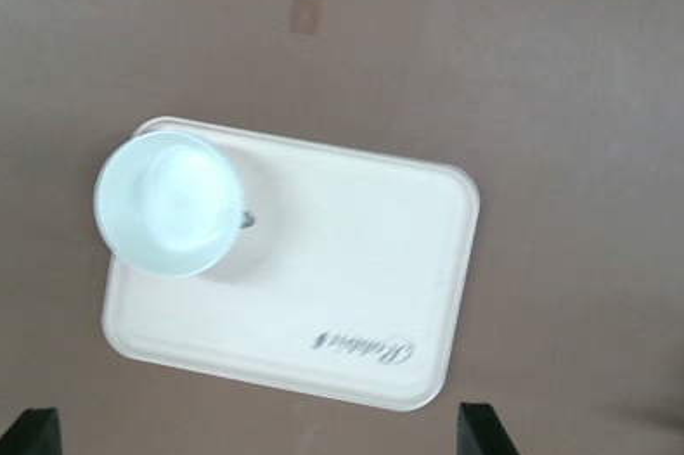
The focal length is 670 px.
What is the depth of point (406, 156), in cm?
58.1
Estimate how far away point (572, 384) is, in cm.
59.1
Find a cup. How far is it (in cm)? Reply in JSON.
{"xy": [170, 201], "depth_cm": 57.5}
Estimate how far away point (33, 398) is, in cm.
61.8
